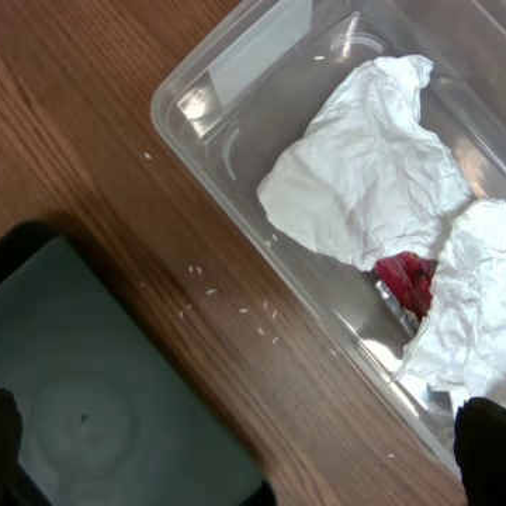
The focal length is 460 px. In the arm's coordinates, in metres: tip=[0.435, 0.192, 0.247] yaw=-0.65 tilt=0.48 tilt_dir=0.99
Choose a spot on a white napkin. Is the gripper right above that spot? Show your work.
White napkin: at (366, 194)
Where the gripper would land: (251, 308)
Offset right in the picture ≈ 0.076 m
Offset up in the picture ≈ 0.080 m
Picture right, in the arm's axes = (cos(yaw), sin(yaw)) = (cos(-0.65), sin(-0.65)) = (0.796, -0.605)
Picture up, in the arm's axes = (-sin(yaw), cos(yaw)) = (0.605, 0.796)
Move = offset right × picture right + offset up × picture up = 0.076 × (0.796, -0.605) + 0.080 × (0.605, 0.796) = (0.109, 0.018) m
New position = tip + move = (0.435, 0.192) + (0.109, 0.018) = (0.544, 0.210) m
Distance to move = √(0.109² + 0.018²) = 0.110 m
Lined up (within 0.02 m)? 0.110 ≥ 0.02, so no
